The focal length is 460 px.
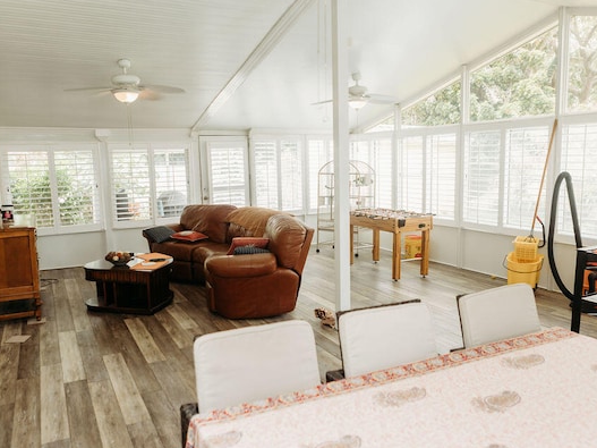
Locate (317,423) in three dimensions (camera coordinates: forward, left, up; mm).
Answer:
(1337, -55, -573)

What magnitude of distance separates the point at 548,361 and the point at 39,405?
285 centimetres

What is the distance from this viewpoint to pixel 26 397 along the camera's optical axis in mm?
2978

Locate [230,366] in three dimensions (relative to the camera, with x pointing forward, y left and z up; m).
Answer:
(1.59, 0.23, -0.49)

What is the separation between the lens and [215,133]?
7.46 metres

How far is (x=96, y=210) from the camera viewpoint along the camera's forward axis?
679cm

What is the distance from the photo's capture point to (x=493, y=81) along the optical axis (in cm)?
570

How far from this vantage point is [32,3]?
141 inches

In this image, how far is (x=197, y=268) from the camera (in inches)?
220

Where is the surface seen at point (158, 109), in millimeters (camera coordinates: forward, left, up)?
(6327, 1917, 1563)

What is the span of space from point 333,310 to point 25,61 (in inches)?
152

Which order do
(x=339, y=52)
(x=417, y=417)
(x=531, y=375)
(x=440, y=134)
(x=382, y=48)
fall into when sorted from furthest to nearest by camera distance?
(x=440, y=134), (x=382, y=48), (x=339, y=52), (x=531, y=375), (x=417, y=417)

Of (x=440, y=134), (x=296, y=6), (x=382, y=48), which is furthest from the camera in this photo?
(x=440, y=134)

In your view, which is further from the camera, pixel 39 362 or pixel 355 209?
pixel 355 209

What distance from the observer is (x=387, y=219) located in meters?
5.71

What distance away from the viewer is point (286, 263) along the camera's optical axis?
4510mm

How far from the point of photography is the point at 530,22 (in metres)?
5.01

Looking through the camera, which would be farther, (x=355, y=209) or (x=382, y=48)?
(x=355, y=209)

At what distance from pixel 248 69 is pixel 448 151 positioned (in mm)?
2886

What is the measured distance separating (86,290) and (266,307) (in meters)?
2.42

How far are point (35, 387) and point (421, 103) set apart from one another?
19.1ft

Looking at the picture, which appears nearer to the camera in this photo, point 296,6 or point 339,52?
point 339,52

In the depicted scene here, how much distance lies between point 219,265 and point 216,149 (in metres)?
3.63
